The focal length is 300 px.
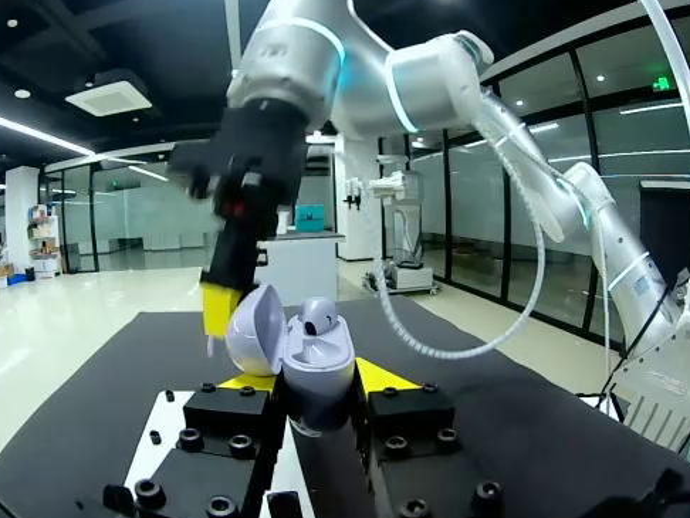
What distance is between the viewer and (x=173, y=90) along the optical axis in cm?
284.3

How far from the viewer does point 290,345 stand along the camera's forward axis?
0.10m

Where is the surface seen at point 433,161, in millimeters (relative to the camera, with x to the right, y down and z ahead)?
(1218, -1319, 3795)

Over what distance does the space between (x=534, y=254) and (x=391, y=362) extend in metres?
2.62

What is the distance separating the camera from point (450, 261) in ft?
11.71

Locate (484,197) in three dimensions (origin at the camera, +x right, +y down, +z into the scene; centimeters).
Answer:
(154.4, -65.6, 299.2)

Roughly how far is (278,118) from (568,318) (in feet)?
8.89

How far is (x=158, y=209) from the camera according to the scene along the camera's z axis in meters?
4.43

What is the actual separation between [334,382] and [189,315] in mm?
643

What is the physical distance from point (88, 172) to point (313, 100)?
20.339 feet

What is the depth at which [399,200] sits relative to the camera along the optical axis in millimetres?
3263

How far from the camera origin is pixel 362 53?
27.2 centimetres

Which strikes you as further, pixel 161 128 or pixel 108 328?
pixel 161 128

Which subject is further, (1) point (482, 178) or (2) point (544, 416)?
(1) point (482, 178)

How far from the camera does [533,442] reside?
0.21 m

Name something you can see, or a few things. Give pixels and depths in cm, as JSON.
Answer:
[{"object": "earbud case", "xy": [321, 348], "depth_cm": 10.4}]

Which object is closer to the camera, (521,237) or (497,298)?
(521,237)

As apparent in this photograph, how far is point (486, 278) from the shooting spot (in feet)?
9.96
